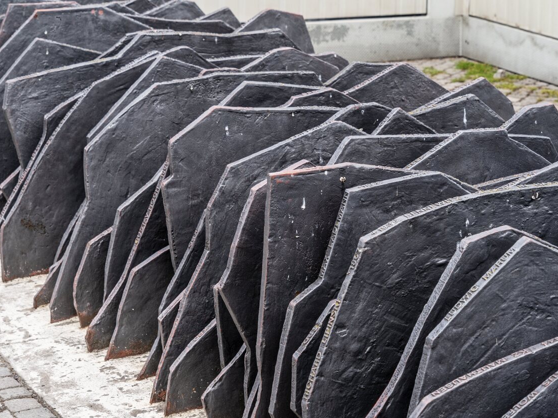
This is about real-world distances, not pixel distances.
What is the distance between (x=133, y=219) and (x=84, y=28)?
2.67 meters

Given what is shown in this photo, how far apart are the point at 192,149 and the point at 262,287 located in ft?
5.17

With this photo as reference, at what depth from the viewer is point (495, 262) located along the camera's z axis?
5753mm

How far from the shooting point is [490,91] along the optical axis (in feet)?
33.2

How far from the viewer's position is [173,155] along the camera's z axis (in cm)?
812

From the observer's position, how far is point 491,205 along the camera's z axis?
6.28 meters

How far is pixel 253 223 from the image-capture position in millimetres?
7089

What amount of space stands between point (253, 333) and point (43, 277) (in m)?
3.65

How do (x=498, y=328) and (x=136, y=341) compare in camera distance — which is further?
(x=136, y=341)

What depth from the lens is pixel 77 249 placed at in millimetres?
9706

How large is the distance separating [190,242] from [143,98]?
46.3 inches

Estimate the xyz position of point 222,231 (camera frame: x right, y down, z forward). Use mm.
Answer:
(-237, 92, 7718)

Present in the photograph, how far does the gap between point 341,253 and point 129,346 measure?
276cm

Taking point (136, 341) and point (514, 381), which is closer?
point (514, 381)

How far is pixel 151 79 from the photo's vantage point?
975cm

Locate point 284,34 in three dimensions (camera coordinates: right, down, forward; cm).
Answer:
(3, -108, 1148)

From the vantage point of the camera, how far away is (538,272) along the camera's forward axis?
560 centimetres

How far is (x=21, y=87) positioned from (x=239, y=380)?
3345 millimetres

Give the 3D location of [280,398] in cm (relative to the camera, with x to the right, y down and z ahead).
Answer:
(1, 69, 673)

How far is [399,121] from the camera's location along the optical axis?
824cm

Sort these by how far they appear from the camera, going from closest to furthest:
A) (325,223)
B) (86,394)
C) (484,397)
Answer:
(484,397) → (325,223) → (86,394)

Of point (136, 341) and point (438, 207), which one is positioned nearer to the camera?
point (438, 207)

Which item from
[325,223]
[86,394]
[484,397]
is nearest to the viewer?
[484,397]
